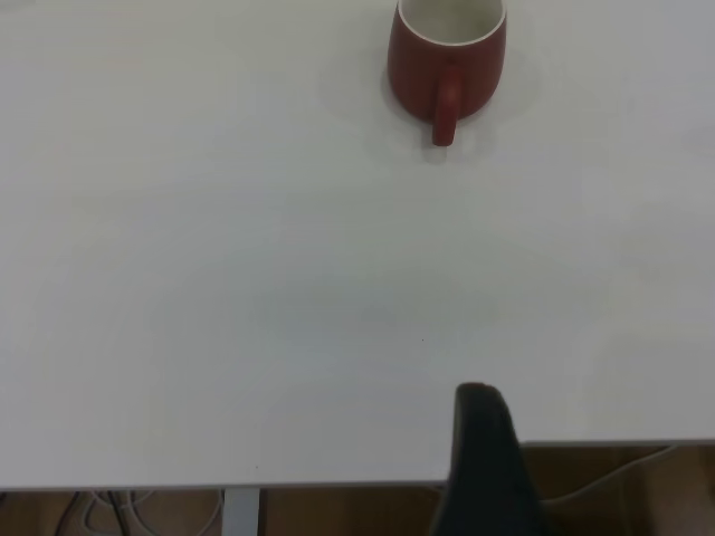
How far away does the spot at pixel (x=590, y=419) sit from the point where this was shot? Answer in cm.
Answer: 46 cm
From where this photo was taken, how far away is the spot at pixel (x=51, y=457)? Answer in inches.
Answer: 18 in
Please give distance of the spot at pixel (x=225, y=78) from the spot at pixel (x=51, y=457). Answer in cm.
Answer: 33 cm
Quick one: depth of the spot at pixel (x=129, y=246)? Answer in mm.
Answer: 527 mm
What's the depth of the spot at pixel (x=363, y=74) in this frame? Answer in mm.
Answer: 596 mm
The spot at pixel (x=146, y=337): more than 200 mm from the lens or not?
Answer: yep
